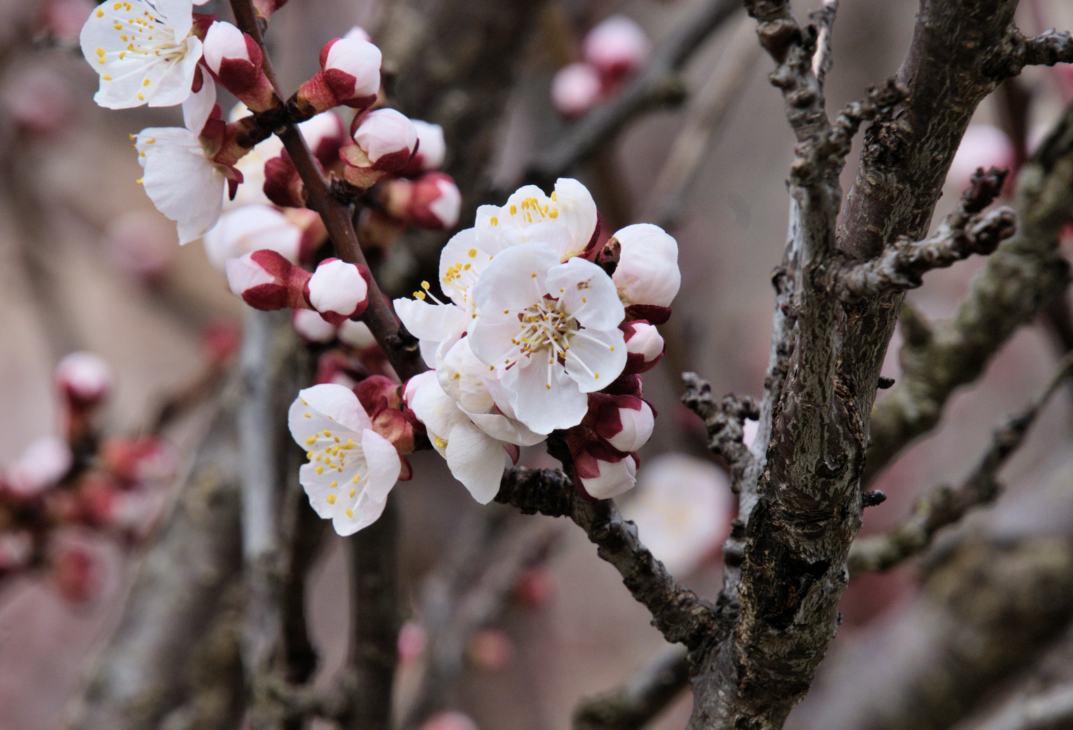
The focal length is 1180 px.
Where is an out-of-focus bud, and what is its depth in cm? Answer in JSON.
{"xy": [252, 235], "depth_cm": 19.2}
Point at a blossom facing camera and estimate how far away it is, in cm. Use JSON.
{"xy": [546, 332], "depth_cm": 15.5}
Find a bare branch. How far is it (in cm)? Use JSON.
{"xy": [614, 551], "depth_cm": 16.7}
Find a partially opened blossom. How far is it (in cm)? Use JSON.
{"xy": [342, 457], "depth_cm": 17.4}
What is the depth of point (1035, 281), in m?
0.263
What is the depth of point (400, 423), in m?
0.163
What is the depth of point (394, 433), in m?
0.162
